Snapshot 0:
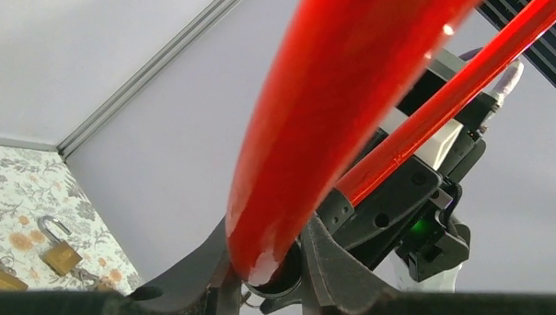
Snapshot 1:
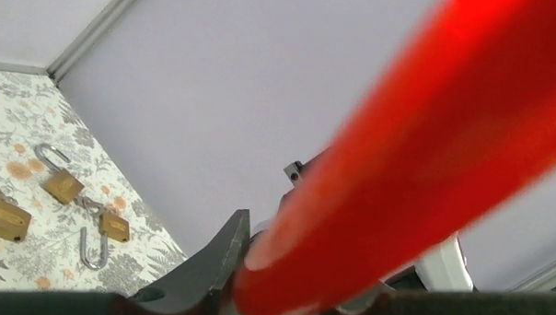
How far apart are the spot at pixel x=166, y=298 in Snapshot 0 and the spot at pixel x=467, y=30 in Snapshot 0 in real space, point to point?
94.5 centimetres
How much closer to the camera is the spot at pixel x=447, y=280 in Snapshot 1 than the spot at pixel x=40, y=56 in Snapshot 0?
26.3 centimetres
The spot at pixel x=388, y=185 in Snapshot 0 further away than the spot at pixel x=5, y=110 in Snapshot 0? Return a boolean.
False
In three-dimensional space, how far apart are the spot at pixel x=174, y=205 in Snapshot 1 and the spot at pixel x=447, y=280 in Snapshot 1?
65.0 centimetres
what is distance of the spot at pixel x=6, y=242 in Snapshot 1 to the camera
55.0 centimetres
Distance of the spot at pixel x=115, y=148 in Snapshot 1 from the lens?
95.4 centimetres
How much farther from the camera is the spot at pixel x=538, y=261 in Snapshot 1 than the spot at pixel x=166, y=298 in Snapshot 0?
72.9 centimetres
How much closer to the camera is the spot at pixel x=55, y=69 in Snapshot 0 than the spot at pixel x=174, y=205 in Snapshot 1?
14.7 centimetres
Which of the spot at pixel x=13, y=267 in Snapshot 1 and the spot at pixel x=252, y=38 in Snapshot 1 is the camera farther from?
The spot at pixel x=252, y=38 in Snapshot 1
